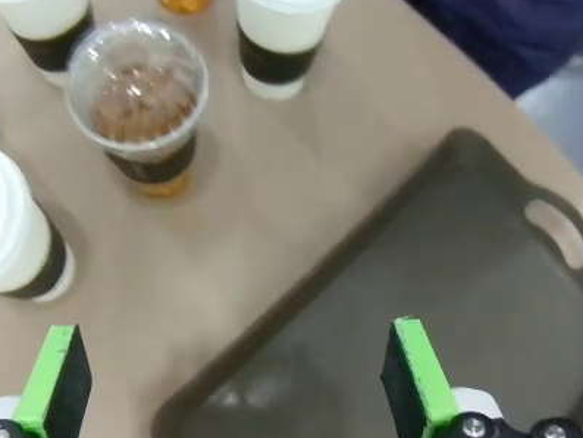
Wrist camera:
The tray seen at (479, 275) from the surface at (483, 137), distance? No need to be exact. The segment joining the tray seen at (479, 275) and the surface at (483, 137) has a length of 127 millimetres.
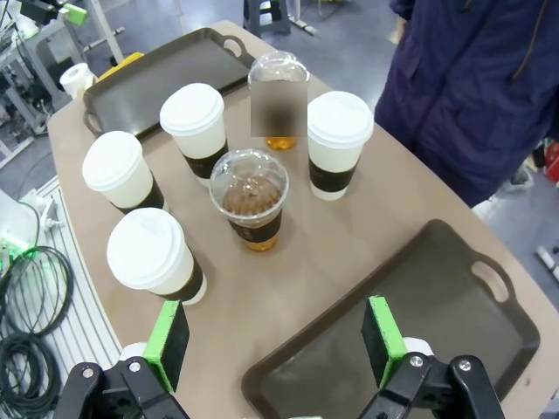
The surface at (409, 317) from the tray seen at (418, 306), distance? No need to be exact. The segment joining the surface at (409, 317) and the tray seen at (418, 306) has a length of 22 millimetres.
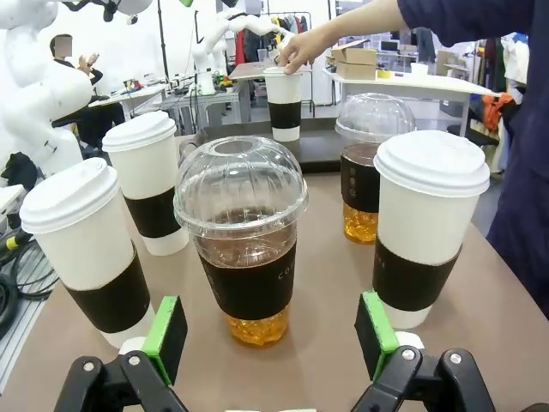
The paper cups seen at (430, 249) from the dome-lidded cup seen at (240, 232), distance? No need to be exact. The segment joining the paper cups seen at (430, 249) and the dome-lidded cup seen at (240, 232) has a length of 138 millimetres.
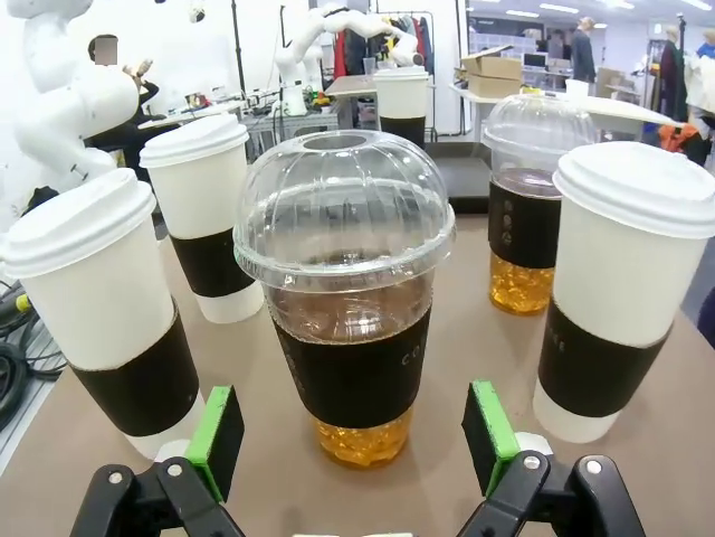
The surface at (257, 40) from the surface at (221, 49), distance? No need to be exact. The segment joining the surface at (257, 40) and the surface at (221, 49) has a length of 243 millimetres.
